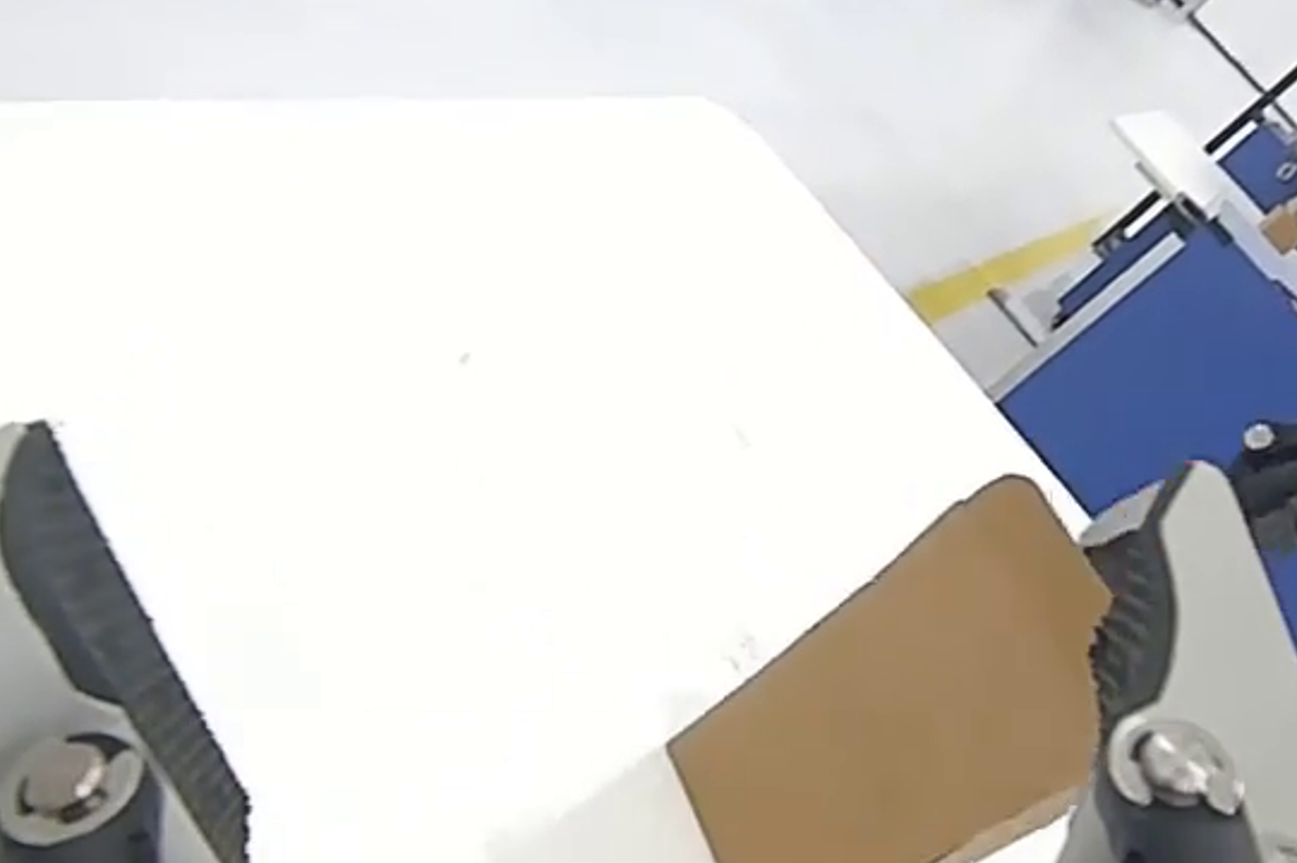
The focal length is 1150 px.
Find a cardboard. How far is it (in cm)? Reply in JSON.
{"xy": [928, 727], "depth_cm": 34.0}
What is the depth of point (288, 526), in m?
0.369
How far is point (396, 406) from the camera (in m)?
0.434
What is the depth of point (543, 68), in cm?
229.7
